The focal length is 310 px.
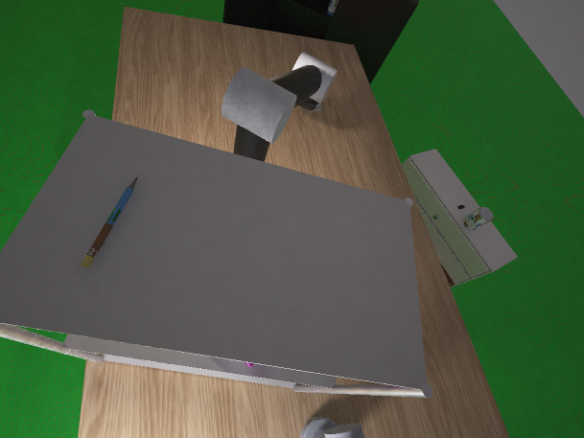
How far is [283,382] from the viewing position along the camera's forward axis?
0.84 meters

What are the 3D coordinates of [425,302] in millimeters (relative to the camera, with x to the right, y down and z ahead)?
(459, 287, 1084)

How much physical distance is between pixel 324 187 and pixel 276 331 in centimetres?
22.4

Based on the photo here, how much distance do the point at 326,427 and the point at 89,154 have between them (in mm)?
805

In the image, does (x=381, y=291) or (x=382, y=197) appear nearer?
(x=381, y=291)

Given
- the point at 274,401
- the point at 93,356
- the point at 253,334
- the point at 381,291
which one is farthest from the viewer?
the point at 274,401

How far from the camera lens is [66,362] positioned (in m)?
1.30

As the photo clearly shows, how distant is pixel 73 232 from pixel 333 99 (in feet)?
4.34

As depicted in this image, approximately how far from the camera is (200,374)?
0.79 metres

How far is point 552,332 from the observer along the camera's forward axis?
2.11 metres

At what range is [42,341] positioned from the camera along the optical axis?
43.4cm

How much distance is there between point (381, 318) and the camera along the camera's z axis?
1.325ft

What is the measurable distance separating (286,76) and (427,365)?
0.93 meters

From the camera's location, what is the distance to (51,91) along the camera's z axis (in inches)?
73.93

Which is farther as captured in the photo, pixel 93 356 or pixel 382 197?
pixel 93 356

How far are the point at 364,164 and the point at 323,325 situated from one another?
1.04 meters

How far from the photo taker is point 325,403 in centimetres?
84.7

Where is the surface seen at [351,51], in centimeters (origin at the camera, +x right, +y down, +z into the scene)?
(32.2, -90.8, 168.4)

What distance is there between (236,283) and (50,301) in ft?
0.61

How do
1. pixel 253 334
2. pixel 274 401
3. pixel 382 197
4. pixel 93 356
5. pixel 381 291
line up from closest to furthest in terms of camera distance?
pixel 253 334
pixel 381 291
pixel 382 197
pixel 93 356
pixel 274 401

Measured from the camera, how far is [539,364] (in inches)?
77.18

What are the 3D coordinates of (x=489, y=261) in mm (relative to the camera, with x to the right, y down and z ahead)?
(917, 196, 1464)
